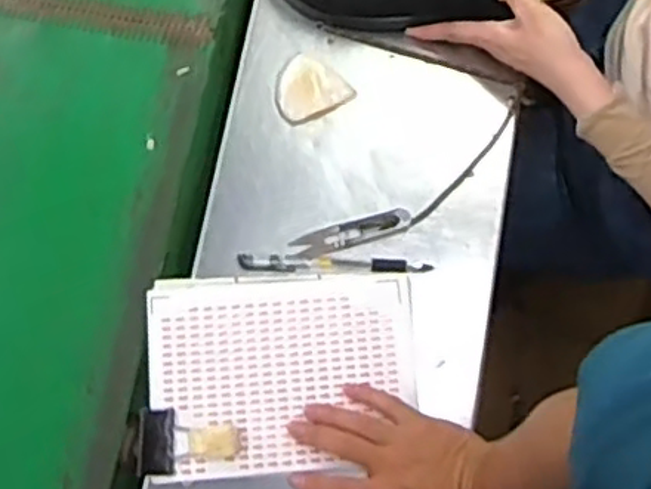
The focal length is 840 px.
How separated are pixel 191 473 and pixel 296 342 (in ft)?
0.427

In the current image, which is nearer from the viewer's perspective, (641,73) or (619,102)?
(619,102)

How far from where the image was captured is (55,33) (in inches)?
29.93

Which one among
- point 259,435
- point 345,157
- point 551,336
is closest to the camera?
point 259,435

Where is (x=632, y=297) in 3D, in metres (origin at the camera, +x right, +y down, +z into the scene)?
(0.482, 0.084, 1.314)

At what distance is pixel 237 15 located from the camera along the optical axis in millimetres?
758

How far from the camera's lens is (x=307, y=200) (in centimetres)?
71.9

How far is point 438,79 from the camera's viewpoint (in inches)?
29.45

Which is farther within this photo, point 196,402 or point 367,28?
point 367,28

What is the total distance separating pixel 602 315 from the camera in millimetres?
1341

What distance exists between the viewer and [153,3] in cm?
76.5

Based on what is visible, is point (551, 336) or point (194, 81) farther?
point (551, 336)

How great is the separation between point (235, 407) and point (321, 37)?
33.1 centimetres

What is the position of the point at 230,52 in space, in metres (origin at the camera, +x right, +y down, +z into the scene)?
(-0.085, -0.171, 0.751)

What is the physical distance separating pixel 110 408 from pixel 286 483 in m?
0.158

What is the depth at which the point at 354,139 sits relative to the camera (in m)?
0.735

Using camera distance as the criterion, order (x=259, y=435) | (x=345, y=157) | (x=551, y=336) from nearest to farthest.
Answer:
1. (x=259, y=435)
2. (x=345, y=157)
3. (x=551, y=336)

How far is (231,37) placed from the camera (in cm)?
75.4

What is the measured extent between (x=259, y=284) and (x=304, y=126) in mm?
145

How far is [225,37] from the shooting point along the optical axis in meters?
0.753

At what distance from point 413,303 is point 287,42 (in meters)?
0.258

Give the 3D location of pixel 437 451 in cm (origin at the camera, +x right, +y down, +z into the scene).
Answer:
(8.4, 15.6, 63.7)

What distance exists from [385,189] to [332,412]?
7.73 inches
